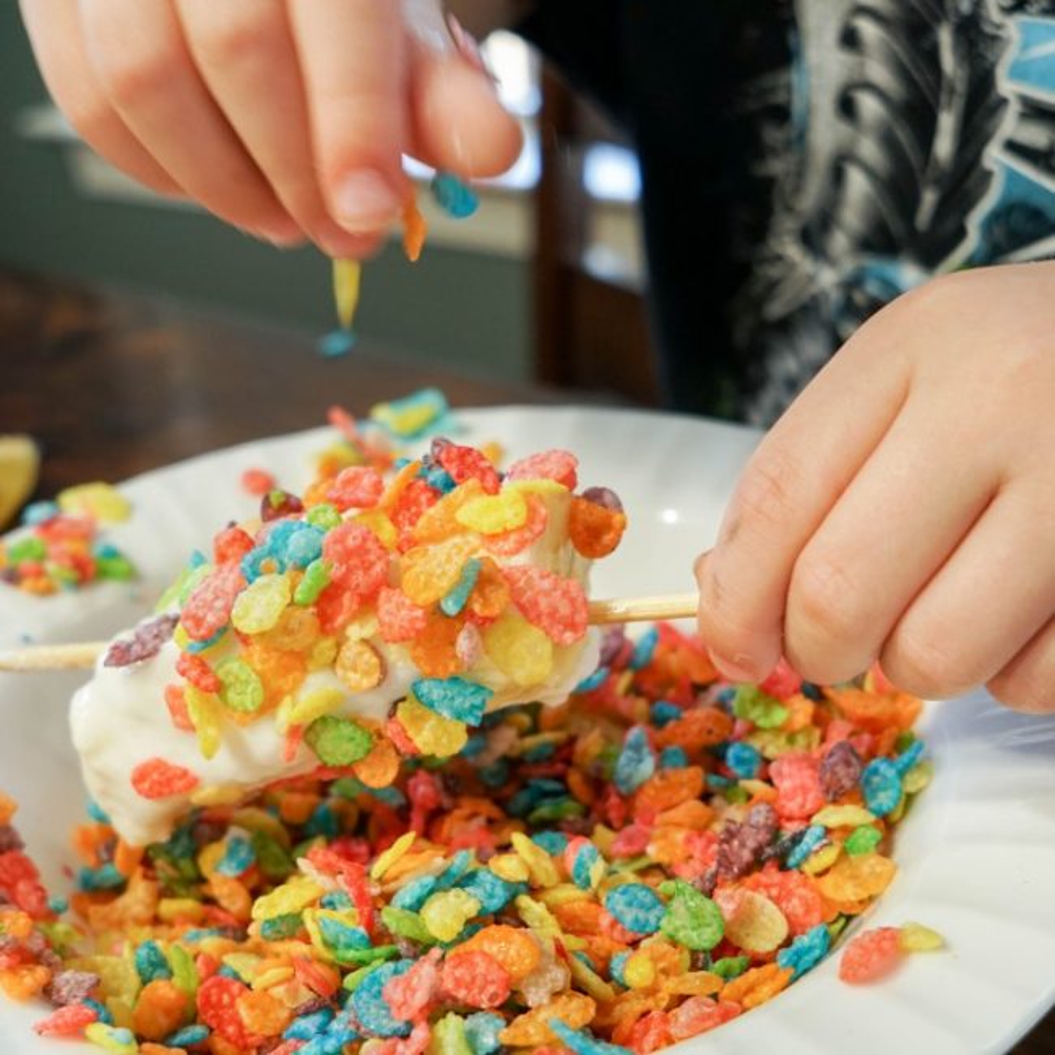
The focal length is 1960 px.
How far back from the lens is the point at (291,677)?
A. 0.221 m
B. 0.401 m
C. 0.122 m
A

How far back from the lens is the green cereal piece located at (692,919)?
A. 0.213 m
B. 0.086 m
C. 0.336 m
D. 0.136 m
A

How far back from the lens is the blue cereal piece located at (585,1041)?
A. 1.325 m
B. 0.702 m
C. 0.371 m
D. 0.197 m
D

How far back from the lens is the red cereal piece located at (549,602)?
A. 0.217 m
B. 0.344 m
A

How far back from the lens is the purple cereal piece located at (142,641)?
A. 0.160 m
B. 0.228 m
B

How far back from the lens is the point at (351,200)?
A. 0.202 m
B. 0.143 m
A

